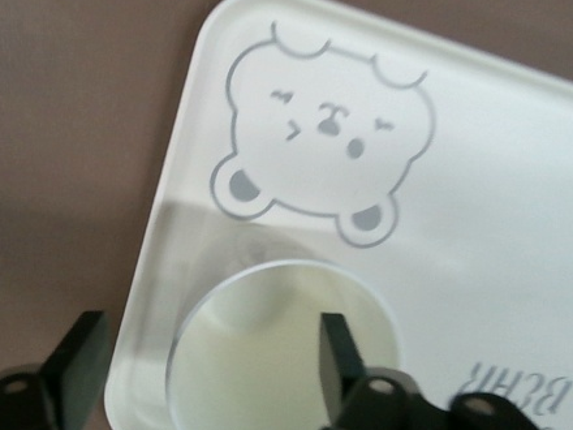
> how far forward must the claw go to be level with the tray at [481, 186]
approx. 8.8cm
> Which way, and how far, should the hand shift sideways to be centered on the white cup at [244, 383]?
right: 1.0cm
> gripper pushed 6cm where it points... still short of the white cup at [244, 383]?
no
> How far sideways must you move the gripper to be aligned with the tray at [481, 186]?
right: 12.7cm
